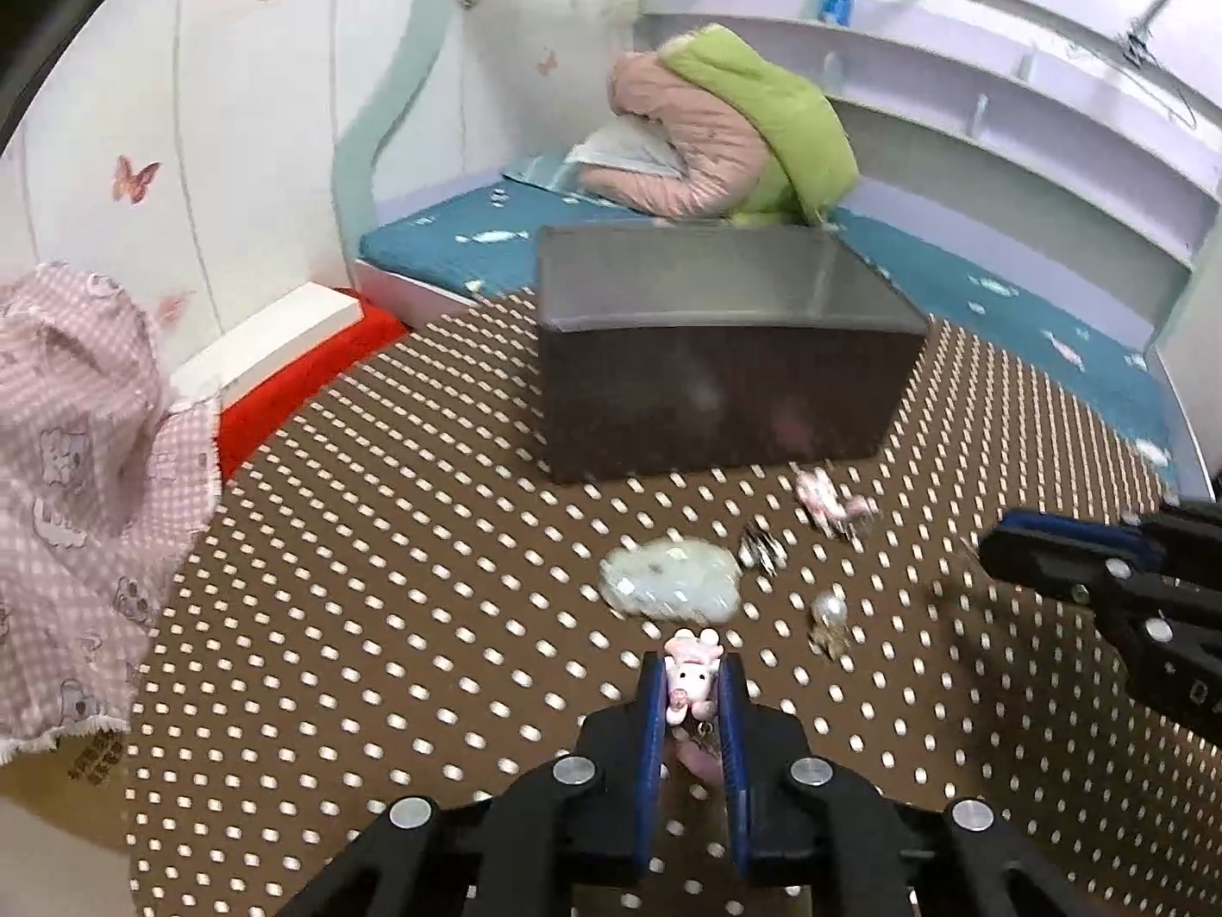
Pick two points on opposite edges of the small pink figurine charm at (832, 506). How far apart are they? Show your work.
Real size ~ 3.2 cm
Edges: (796, 483), (864, 527)
Size in the image = sqrt((864 - 796)**2 + (527 - 483)**2) = 81 px
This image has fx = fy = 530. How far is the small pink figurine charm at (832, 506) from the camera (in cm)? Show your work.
Depth = focal length * real size / size in the image = 530 * 3.2 / 81 = 20.9 cm
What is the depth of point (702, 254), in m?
0.190
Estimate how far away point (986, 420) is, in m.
0.259
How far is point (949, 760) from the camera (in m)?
0.140
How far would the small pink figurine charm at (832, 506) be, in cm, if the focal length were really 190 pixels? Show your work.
Depth = focal length * real size / size in the image = 190 * 3.2 / 81 = 7.5 cm
